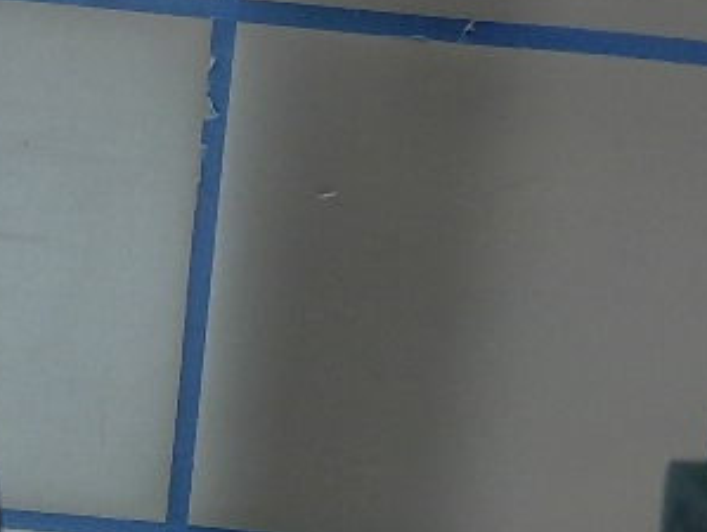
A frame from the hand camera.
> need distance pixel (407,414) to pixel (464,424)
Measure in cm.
2.6 centimeters
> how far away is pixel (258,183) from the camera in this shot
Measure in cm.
46.7 centimeters
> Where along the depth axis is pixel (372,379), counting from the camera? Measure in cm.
49.5 centimeters
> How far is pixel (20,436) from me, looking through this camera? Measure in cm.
48.9 centimeters
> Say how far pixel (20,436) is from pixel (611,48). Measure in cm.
30.6 centimeters
